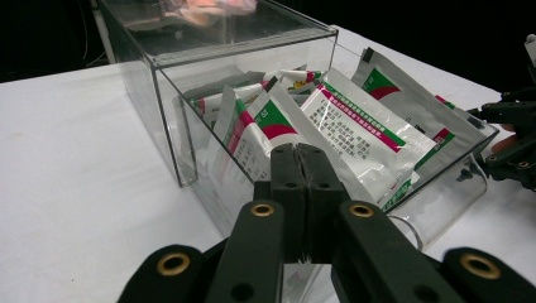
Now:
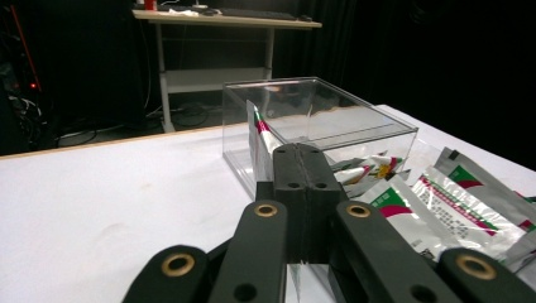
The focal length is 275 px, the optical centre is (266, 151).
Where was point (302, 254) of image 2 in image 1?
on the gripper
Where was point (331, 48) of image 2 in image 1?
out of view
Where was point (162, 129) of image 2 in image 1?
hidden
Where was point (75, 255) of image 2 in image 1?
out of view
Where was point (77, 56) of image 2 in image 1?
out of view
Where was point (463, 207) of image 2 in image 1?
[367, 120]
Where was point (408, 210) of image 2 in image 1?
[286, 127]
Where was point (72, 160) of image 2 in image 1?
out of view
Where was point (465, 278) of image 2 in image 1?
on the gripper
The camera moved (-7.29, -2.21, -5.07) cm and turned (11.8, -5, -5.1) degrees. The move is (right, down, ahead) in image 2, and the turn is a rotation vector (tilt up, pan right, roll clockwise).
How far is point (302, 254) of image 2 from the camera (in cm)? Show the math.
In image 1: it moves with the camera, so can't triangulate
Depth by eye ≈ 8.2 cm
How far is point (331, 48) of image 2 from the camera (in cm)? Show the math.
In image 1: out of view, so can't triangulate
Depth by eye ≈ 214.1 cm
